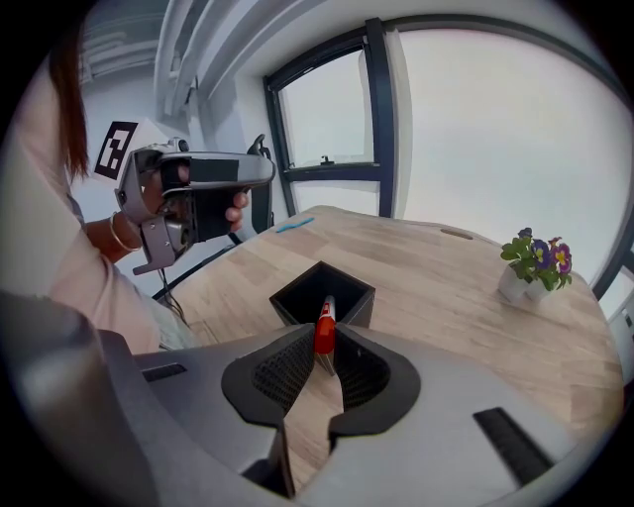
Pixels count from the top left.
The pen holder @ x=298, y=281 sits 0.187 meters from the camera.
Along the camera's viewing axis, the marker @ x=323, y=333 is 0.099 meters out.
Out of point x=315, y=188 and point x=300, y=227, closest to the camera is point x=300, y=227.
Between point x=329, y=202 and point x=259, y=239, the one that lies farther from the camera is point x=329, y=202.
Point x=277, y=211 sits 1.331 meters from the camera.
Point x=337, y=271 sits 0.191 meters from the camera.
The camera is separated from point x=461, y=259 by 0.322 meters.
